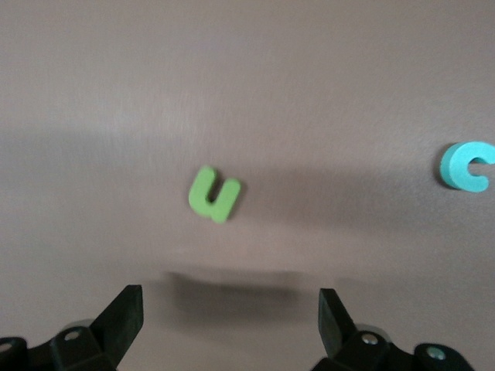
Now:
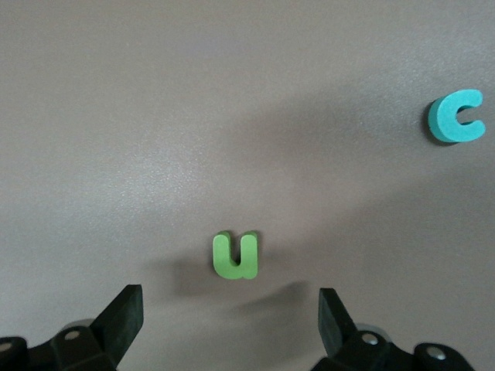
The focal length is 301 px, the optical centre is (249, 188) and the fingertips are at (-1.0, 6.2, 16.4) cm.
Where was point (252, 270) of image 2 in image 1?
[222, 212]
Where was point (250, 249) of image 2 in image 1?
[229, 194]
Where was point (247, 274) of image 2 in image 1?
[216, 215]
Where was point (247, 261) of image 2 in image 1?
[221, 203]
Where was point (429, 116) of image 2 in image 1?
[443, 157]
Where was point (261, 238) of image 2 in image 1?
[245, 191]
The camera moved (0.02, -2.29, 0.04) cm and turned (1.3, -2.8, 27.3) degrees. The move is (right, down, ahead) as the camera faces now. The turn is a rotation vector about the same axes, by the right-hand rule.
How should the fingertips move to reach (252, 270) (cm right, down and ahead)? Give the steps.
Match in image 1: (222, 212)
Lens distortion: small
Without the rotation = (222, 212) rotated by (-1.3, 2.8, -27.3) degrees = (252, 225)
Shift in y = 225 − 270 = -45 px
Pixels from centre = 225 − 188 = 37 px
Depth = (focal length × move down − pixels from centre × move ahead) / shift = (301 × (-2.29) − 37 × 0.04) / (-45) = (-689.29 − 1.48) / (-45) = -690.77 / (-45) = 15.4 cm
Right of the camera = (x − centre x) × depth / focal length = (252 − 249) × 15.4 / 301 = 0.2 cm
Down from the camera = (y − centre y) × depth / focal length = (270 − 188) × 15.4 / 301 = 4.2 cm
From the fingertips = (right, down, depth) − fingertips = (0.2, 4.2, 15.4) − (-1.0, 6.2, 16.4) = (1.2, -2.0, -1.0) cm
Between the fingers? no
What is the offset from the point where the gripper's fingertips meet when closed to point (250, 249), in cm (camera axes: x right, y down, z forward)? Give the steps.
Match in image 1: (229, 194)
Lens distortion: small
Without the rotation = (229, 194) rotated by (-1.3, 2.8, -27.3) degrees = (250, 206)
Shift in y = 206 − 249 = -43 px
Pixels from centre = 206 − 188 = 18 px
Depth = (focal length × move down − pixels from centre × move ahead) / shift = (301 × (-2.29) − 18 × 0.04) / (-43) = (-689.29 − 0.72) / (-43) = -690.01 / (-43) = 16.0 cm
Right of the camera = (x − centre x) × depth / focal length = (250 − 249) × 16.0 / 301 = 0.1 cm
Down from the camera = (y − centre y) × depth / focal length = (249 − 188) × 16.0 / 301 = 3.2 cm
From the fingertips = (right, down, depth) − fingertips = (0.1, 3.2, 16.0) − (-1.0, 6.2, 16.4) = (1.1, -3.0, -0.4) cm
Between the fingers? no
